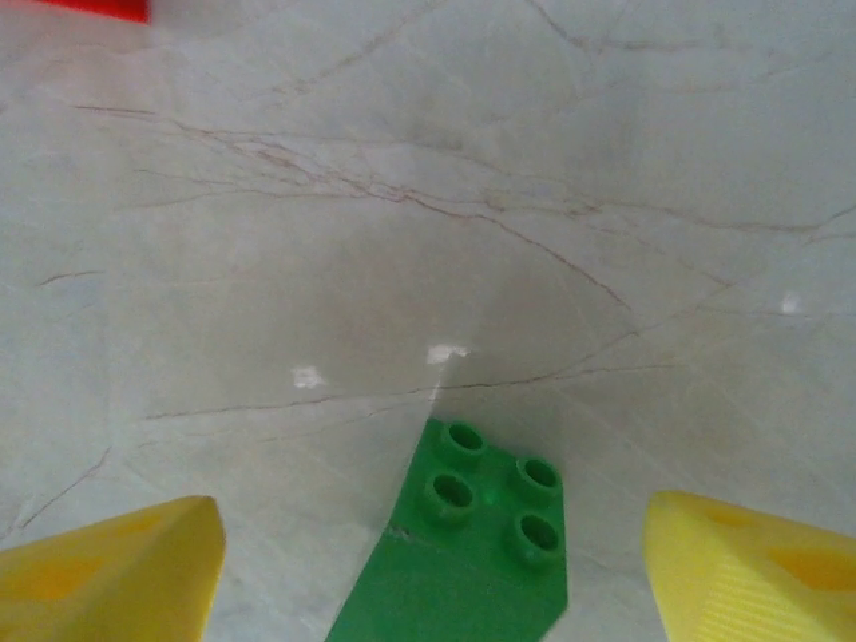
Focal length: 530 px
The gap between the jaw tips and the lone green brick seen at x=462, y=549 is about 0.9 cm.
